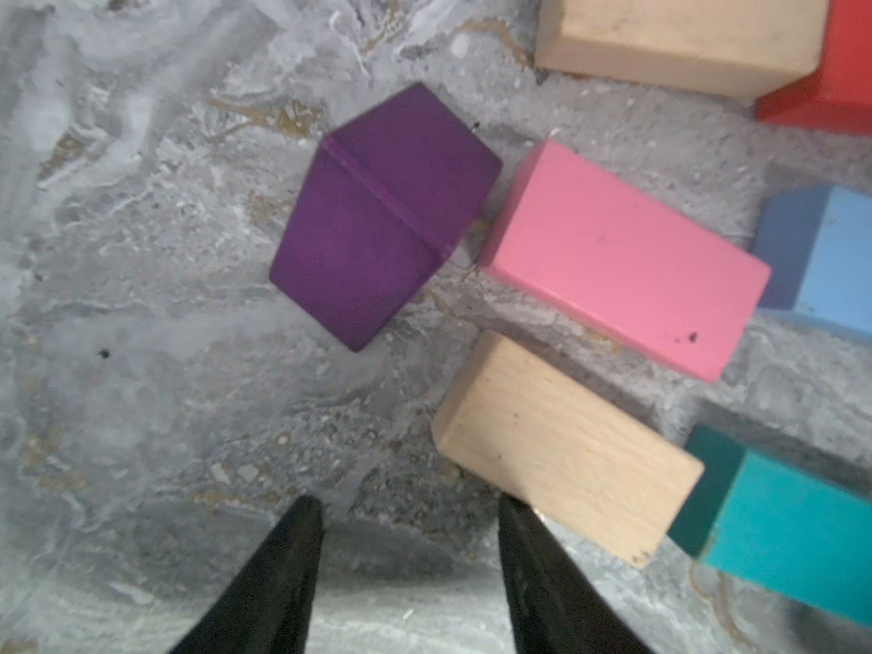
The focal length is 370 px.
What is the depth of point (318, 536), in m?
0.095
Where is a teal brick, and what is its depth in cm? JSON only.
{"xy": [766, 521], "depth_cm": 9.0}
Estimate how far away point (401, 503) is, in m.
0.100
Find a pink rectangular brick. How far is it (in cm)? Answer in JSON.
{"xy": [603, 253], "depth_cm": 8.2}
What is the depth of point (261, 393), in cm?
9.5
